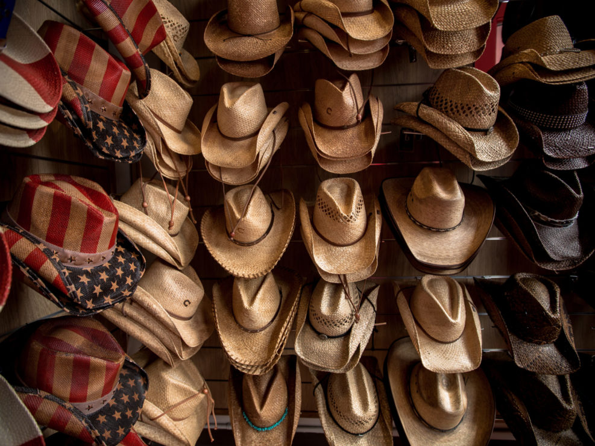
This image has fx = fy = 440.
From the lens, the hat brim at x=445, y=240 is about 117.0 centimeters away.
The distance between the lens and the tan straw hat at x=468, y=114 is 108.5 centimeters.
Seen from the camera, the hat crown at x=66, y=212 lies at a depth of 83.0 centimeters.
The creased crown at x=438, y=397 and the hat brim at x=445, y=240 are 43.6 centimeters apart.
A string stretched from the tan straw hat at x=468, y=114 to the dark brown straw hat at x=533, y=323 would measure 59.6 centimeters.
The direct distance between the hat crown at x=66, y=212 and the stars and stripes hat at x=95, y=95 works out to 26.1 centimeters.
